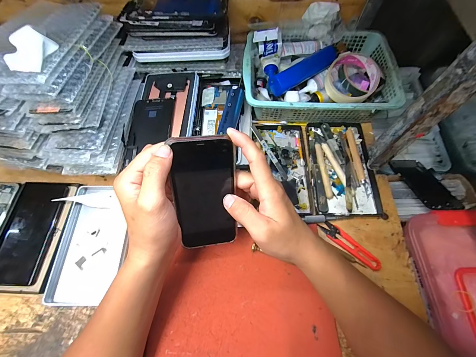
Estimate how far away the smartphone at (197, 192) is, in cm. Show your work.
Opposite edges: (199, 136), (208, 245)
Real size across the view ≈ 13.6 cm
Size in the image = sqrt((208 - 199)^2 + (245 - 136)^2) = 109 px
Focal length ≈ 220 px
Depth = focal length * real size / size in the image = 220 * 13.6 / 109 = 27.4 cm
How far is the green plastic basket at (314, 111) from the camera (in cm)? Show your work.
Opposite edges: (242, 77), (401, 77)
Real size across the view ≈ 30.5 cm
Size in the image = 401 - 242 = 159 px
Depth = focal length * real size / size in the image = 220 * 30.5 / 159 = 42.2 cm
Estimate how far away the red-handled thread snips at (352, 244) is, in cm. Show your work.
Opposite edges: (319, 224), (379, 270)
Real size across the view ≈ 11.8 cm
Size in the image = sqrt((379 - 319)^2 + (270 - 224)^2) = 76 px
Depth = focal length * real size / size in the image = 220 * 11.8 / 76 = 34.2 cm
